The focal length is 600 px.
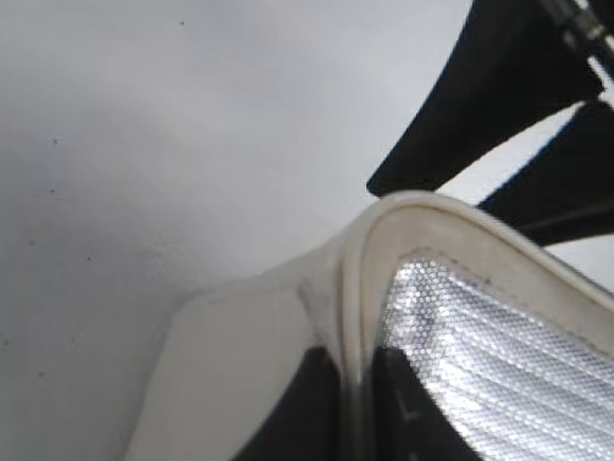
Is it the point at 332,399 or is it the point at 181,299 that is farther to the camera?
the point at 181,299

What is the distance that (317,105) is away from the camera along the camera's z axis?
0.28 metres

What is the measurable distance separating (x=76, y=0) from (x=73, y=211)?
0.09 metres

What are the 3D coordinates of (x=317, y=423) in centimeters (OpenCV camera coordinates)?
(0.2, 2.9, 8.9)

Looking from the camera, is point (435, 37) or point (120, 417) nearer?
point (120, 417)

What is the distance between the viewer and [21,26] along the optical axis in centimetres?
24.3

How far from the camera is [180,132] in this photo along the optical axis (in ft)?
0.84

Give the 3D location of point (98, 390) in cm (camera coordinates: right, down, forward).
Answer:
(-7.6, 5.9, 22.5)

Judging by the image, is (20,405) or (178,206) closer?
(20,405)

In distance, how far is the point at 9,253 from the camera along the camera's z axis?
8.83 inches

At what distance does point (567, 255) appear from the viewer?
0.32 metres

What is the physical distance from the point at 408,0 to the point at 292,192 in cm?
13.0

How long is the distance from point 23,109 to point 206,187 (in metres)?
0.07

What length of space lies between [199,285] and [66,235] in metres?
0.05

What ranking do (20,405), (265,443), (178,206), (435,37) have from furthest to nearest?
1. (435,37)
2. (178,206)
3. (20,405)
4. (265,443)

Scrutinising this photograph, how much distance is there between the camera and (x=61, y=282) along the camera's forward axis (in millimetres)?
229

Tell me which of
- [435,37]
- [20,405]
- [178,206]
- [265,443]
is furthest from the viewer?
[435,37]

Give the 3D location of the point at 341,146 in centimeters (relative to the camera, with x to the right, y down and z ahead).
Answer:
(1.6, -4.0, 28.5)

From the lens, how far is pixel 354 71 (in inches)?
11.70

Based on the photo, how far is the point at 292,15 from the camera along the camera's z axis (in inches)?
11.43

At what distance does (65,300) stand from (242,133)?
10.0cm

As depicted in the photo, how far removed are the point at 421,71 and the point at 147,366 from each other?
19.8 centimetres

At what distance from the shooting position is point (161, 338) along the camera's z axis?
0.777 feet
